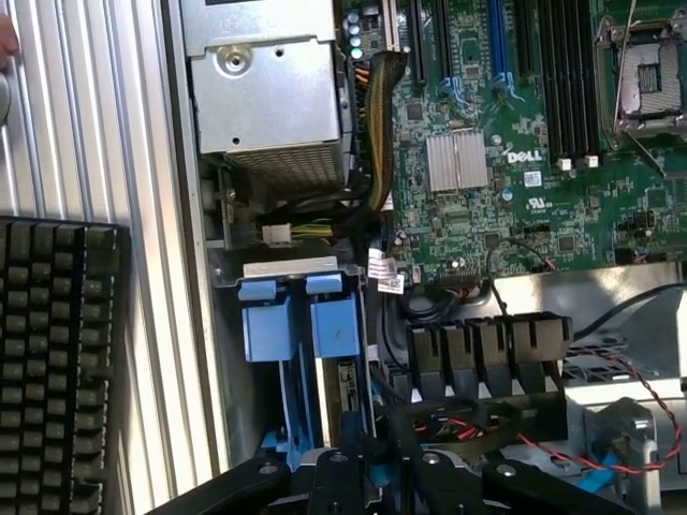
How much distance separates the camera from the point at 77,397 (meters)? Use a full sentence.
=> Measured from the camera, the point at 77,397 is 0.324m away.
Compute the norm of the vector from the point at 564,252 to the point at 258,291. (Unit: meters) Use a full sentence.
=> The estimated distance from the point at 258,291 to the point at 564,252 is 0.252m.
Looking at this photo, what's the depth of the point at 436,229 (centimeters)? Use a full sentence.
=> The distance from the camera to the point at 436,229 is 32.8cm.
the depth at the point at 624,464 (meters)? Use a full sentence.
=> The depth of the point at 624,464 is 0.212m.
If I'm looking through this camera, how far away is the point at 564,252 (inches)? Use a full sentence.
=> From the lens, the point at 564,252 is about 12.9in away.
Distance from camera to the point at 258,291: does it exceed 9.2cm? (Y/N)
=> Y
